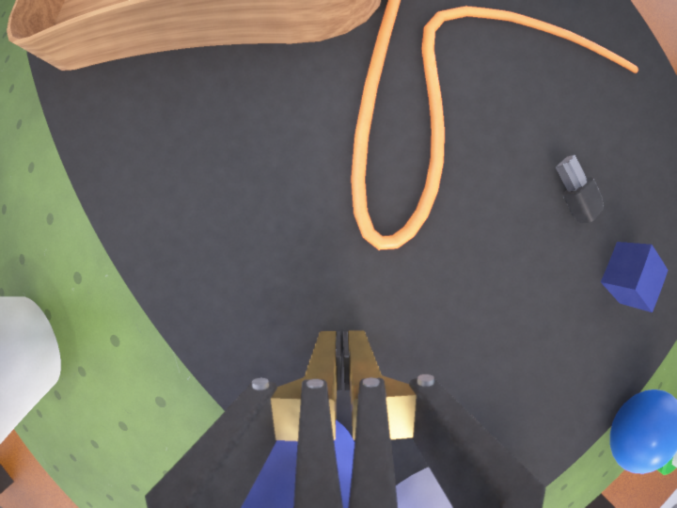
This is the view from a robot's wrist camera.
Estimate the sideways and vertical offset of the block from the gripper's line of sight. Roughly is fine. 0.16 m to the right, 0.03 m up
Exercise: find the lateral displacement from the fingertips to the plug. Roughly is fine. 0.12 m to the right
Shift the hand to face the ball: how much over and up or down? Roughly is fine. 0.19 m to the right, 0.07 m down
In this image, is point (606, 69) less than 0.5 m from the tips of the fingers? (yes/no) yes
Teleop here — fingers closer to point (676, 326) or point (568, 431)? point (568, 431)
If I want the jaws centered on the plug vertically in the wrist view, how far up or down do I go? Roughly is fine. 0.07 m up
